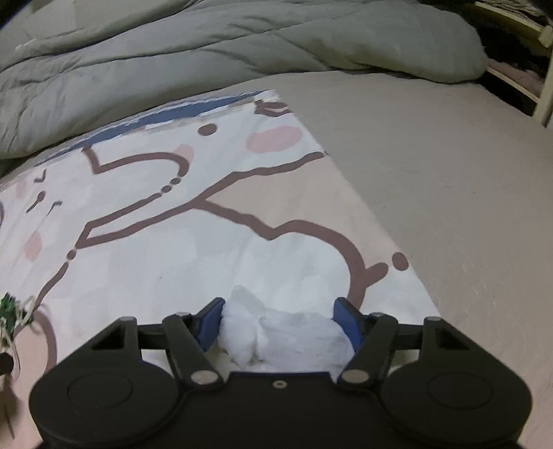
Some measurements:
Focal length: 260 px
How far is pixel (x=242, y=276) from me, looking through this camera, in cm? Its depth is about 17.6 centimeters.
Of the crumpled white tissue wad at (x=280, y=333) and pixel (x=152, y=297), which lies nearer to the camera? Should be the crumpled white tissue wad at (x=280, y=333).
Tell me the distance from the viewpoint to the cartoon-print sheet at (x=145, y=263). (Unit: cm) Maybe 18.5 centimeters.
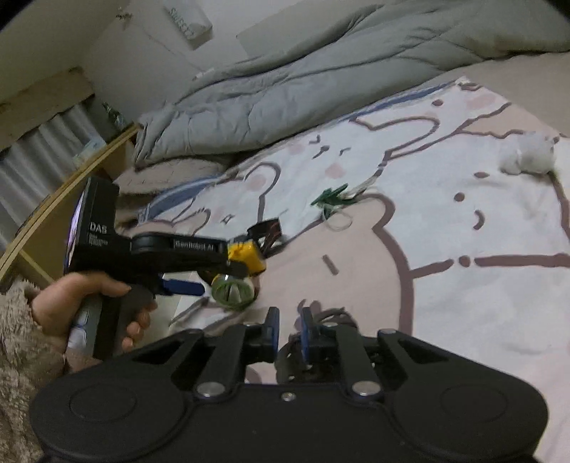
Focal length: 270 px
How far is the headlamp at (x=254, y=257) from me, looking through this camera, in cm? Its depth is about 31.8 centimeters.
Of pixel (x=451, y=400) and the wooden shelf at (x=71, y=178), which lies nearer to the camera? Should be pixel (x=451, y=400).
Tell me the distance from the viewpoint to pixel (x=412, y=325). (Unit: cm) Maybe 18.7 centimeters.
